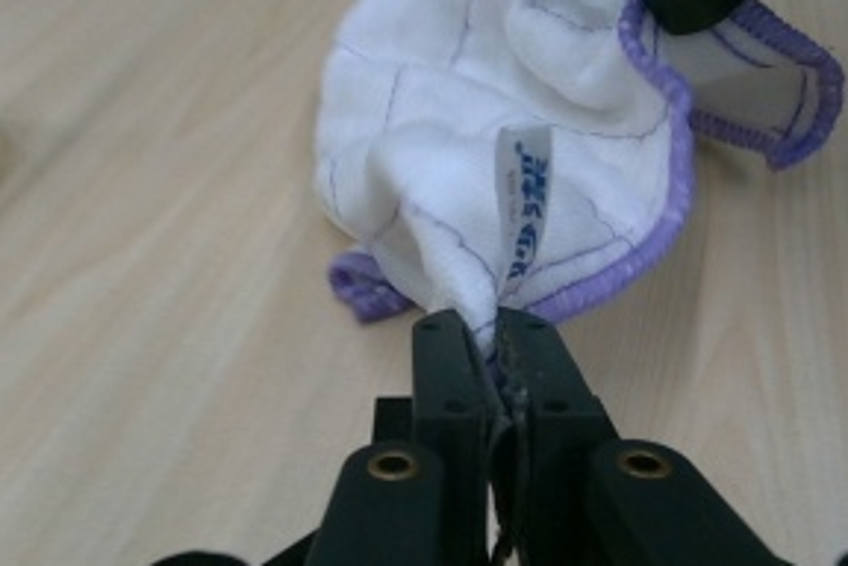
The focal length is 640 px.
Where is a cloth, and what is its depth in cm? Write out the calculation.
Pixel: (502, 60)
Opposite edges: (319, 154), (808, 154)
Apparent size = 808 - 319 = 489 px
Real size ≈ 14.8 cm
Depth = focal length · real size / apparent size = 640 · 14.8 / 489 = 19.4 cm
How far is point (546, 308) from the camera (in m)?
0.114
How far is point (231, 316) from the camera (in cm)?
18.1
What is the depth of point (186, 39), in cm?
26.7
